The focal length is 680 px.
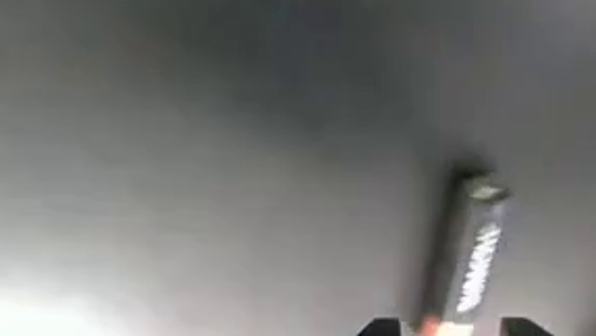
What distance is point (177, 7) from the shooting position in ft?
0.348

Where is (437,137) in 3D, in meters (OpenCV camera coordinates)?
(0.025, -0.005, 0.117)

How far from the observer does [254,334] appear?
0.446 ft

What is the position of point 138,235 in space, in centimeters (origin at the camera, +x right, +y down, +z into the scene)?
(-2.8, 1.2, 12.4)

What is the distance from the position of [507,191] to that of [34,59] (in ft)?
0.270

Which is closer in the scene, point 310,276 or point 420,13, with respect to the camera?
point 420,13

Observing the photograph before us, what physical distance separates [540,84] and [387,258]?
43mm

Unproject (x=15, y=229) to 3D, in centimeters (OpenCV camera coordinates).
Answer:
(-4.9, 1.1, 12.3)

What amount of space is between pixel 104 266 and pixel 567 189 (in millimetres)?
87

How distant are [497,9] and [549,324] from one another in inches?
2.75

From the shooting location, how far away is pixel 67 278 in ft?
0.419

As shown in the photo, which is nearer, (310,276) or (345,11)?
(345,11)

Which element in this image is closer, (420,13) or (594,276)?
(420,13)

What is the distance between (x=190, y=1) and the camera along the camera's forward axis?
106mm

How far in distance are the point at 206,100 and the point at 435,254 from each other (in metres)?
0.052

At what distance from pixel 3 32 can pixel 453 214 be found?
80mm

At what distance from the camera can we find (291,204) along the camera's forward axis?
4.81 inches

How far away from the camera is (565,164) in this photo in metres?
0.120

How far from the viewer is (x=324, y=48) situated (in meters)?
0.110

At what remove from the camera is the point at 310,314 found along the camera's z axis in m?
0.134

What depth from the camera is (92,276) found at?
128 mm
